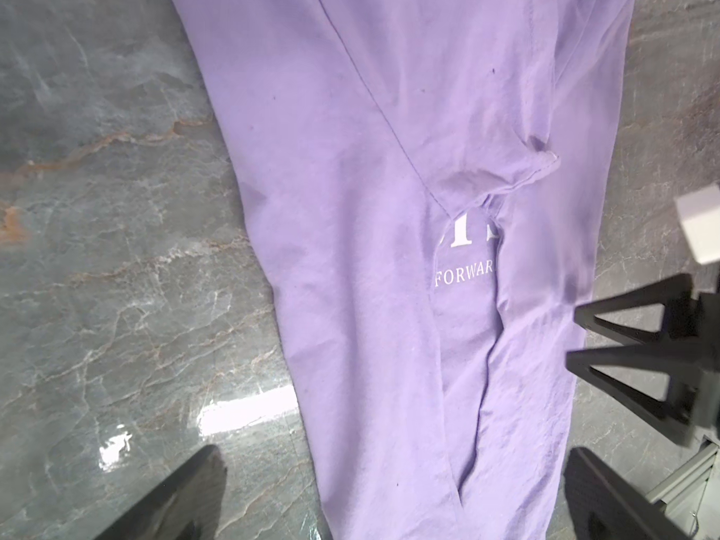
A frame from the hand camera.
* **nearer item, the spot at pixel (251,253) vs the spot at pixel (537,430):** the spot at pixel (251,253)
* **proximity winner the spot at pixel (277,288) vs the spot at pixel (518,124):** the spot at pixel (277,288)
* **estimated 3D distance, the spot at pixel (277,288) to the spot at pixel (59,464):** 11.5 cm
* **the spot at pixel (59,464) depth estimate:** 16.7 cm
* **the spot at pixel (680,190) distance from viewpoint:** 34.4 cm
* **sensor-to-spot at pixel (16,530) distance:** 16.7 cm
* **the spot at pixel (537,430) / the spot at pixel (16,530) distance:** 35.1 cm
